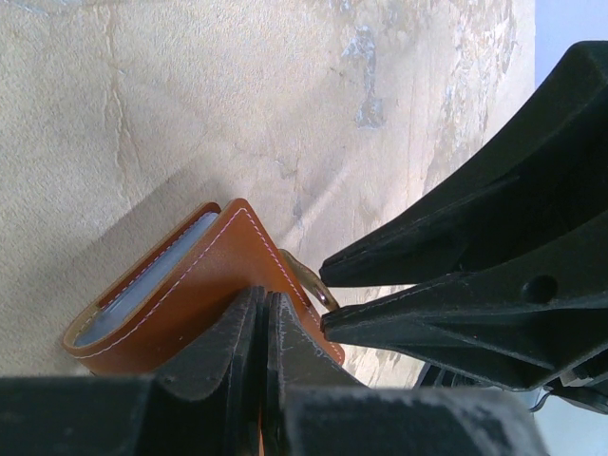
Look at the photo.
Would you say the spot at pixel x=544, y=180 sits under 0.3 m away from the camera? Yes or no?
Yes.
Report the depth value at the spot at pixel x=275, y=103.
Maybe 18.2 cm.
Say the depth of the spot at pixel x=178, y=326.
12.8 cm or so.
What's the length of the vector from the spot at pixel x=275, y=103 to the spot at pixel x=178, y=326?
I'd say 10.6 cm.
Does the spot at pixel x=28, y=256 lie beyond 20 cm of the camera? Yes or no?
No.
